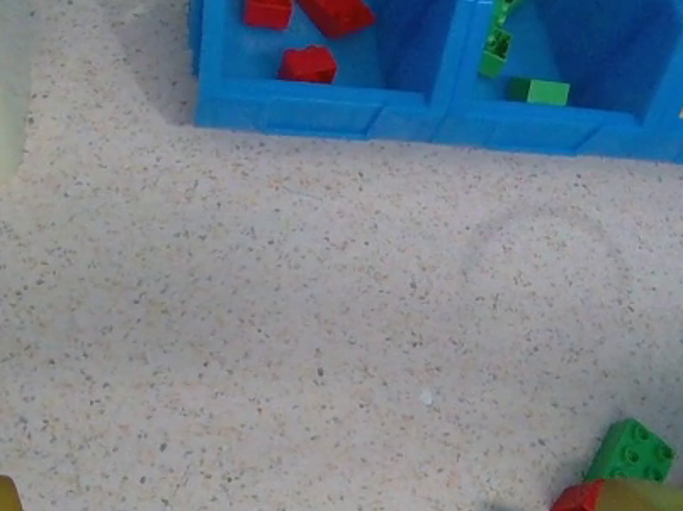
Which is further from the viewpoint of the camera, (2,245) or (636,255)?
(636,255)

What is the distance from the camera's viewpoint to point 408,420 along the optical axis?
373mm

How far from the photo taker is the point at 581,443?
397 millimetres

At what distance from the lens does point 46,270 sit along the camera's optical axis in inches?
13.95

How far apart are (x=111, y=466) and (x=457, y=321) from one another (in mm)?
218

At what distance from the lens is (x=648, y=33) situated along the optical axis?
45.5 cm

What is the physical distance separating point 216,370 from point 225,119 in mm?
149

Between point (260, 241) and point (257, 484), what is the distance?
0.142 m

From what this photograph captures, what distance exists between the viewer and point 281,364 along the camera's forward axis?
36.8 centimetres

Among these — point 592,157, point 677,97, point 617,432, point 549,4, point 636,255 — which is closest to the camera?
point 617,432

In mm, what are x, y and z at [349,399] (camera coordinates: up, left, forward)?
(-81, -4, 369)

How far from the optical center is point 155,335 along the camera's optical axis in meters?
0.355

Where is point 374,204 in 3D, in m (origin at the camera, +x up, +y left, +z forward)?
(0.033, -0.021, 0.436)

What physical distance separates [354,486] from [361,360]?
0.232ft

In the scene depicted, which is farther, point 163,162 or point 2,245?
point 163,162

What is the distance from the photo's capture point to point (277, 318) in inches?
14.95

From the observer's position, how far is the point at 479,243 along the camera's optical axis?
44.5 cm

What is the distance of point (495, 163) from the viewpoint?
0.481 m

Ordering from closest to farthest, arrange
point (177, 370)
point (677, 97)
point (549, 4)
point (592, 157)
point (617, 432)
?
point (177, 370), point (617, 432), point (677, 97), point (592, 157), point (549, 4)

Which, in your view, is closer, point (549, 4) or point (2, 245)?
point (2, 245)

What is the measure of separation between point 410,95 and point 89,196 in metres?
0.203

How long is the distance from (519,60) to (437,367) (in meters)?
0.275

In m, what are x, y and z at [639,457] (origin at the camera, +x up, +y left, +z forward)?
(-0.113, -0.166, 0.376)
